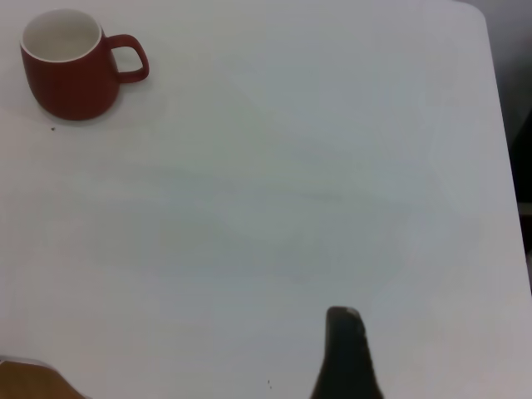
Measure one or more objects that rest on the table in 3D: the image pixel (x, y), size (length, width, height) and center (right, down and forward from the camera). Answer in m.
1. red mug: [71, 71]; [0.113, 0.076, 0.093]; [-0.188, -0.137, 0.546] m

